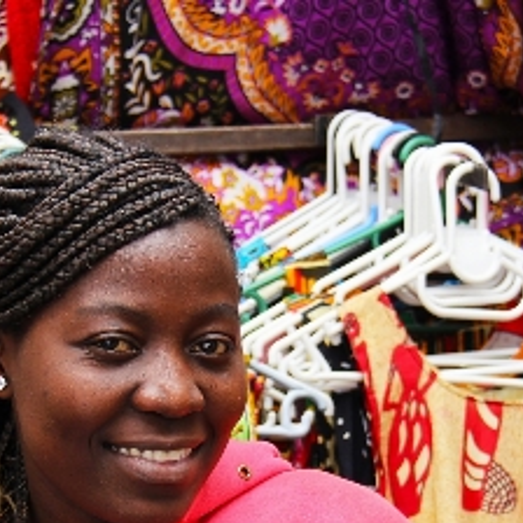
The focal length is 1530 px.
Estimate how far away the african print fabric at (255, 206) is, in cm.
207.8
